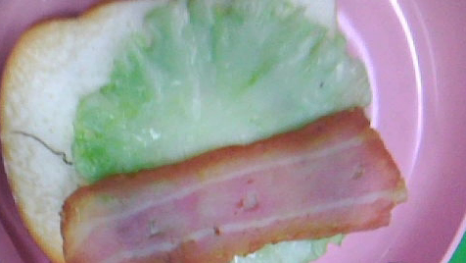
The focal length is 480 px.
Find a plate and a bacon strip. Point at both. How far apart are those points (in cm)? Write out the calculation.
Plate: at (410, 17), depth ≈ 20.0 cm
Bacon strip: at (325, 179), depth ≈ 19.4 cm
Gap in the image plane ≈ 7.6 cm
Depth gap = 20.0 − 19.4 = 0.6 cm
Distance = √(gap in the image plane² + depth gap²) = √(7.6² + 0.6²) = 7.6 cm
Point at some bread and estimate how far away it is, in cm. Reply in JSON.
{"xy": [60, 61], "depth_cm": 17.5}
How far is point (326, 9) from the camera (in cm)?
18.4
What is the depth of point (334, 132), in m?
0.191
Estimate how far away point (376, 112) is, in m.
0.215
